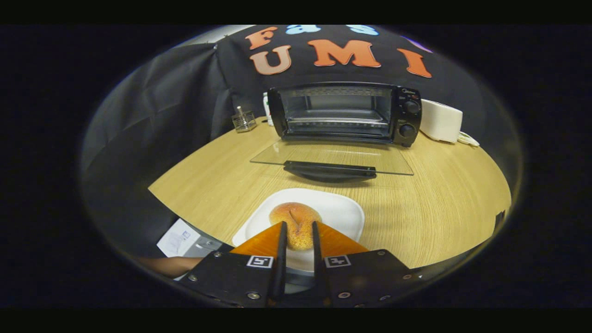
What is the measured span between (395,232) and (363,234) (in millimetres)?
47

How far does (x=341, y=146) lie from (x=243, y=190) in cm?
25.4

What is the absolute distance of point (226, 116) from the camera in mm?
948

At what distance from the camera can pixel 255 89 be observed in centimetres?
81.8

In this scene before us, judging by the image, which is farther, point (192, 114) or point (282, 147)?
point (192, 114)

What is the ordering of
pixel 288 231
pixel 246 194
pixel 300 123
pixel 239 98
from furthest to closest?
pixel 239 98 > pixel 300 123 > pixel 246 194 > pixel 288 231

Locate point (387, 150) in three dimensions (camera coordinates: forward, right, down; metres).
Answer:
(0.317, 0.209, -0.061)

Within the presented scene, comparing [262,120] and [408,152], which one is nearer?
[408,152]

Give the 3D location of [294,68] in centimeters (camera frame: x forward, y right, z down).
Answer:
(65.2, -3.0, -66.7)

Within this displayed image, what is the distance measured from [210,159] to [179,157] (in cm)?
54.0

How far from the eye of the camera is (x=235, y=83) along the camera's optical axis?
2.654 ft

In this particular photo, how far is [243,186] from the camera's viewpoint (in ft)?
0.957

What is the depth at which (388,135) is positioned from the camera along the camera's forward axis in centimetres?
30.0

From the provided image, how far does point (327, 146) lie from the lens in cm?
37.0

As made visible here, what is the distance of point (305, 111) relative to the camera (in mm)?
458

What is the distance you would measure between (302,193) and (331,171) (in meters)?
0.062

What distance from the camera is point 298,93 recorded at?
0.313 m
